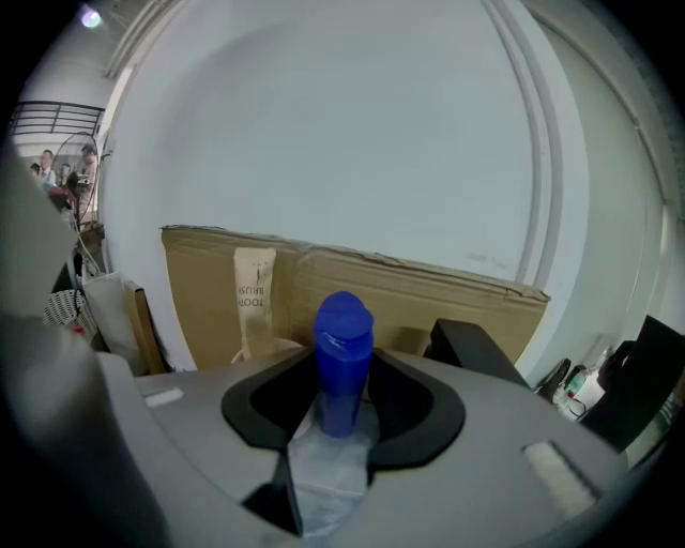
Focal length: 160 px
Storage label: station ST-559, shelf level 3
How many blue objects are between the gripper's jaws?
There is one blue object between the jaws.
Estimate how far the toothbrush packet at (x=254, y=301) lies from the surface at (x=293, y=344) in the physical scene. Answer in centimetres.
About 6.6 centimeters.
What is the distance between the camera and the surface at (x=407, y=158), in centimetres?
About 16.4 centimeters.
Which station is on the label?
The label gives station ST-559.
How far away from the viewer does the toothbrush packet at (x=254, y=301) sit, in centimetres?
About 14.8 centimeters.
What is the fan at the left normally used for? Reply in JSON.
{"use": "moving air to cool people or a room"}
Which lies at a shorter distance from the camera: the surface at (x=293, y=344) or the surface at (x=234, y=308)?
The surface at (x=293, y=344).
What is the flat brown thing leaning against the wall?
A piece of cardboard
